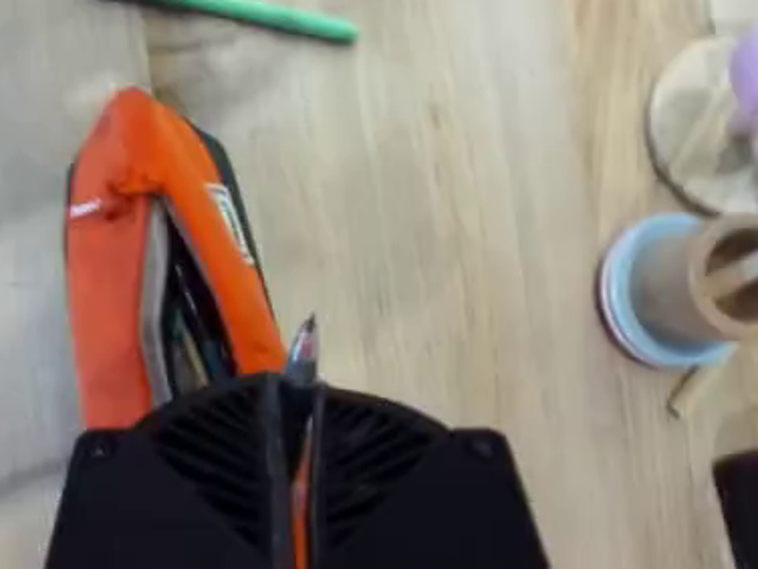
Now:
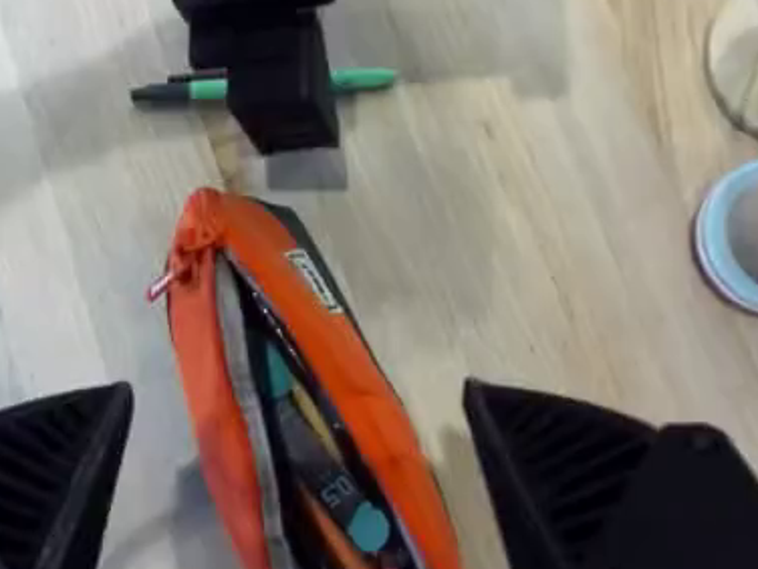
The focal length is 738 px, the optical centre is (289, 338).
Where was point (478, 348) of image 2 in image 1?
[378, 327]
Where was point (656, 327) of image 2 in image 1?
[545, 351]
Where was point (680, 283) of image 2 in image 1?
[577, 315]
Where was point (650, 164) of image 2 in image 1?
[576, 193]
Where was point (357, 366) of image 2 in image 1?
[262, 319]
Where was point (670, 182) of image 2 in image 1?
[590, 215]
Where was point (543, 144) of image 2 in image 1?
[484, 145]
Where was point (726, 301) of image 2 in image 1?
[614, 342]
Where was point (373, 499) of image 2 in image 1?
hidden
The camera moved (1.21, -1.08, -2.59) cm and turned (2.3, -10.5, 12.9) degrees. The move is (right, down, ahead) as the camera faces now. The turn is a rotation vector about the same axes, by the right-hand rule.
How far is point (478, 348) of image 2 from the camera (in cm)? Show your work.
Match in image 1: (378, 327)
Lens distortion: small
Without the rotation = (378, 327) rotated by (-2.3, 10.5, -12.9) degrees = (517, 321)
Shift in x = 517 - 478 = 39 px
Pixels from centre = 517 - 289 = 228 px
Depth = (focal length · move right - pixels from centre · move ahead) / shift = (738 · 1.21 - 228 · (-2.59)) / 39 = (892.98 - (-590.52)) / 39 = 1483.5 / 39 = 38.0 cm
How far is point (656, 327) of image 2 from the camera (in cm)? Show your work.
Match in image 1: (545, 351)
Lens distortion: small
Without the rotation = (545, 351) rotated by (-2.3, 10.5, -12.9) degrees = (707, 304)
Shift in x = 707 - 656 = 51 px
Pixels from centre = 707 - 289 = 418 px
Depth = (focal length · move right - pixels from centre · move ahead) / shift = (738 · 1.21 - 418 · (-2.59)) / 51 = (892.98 - (-1082.62)) / 51 = 1975.6 / 51 = 38.7 cm
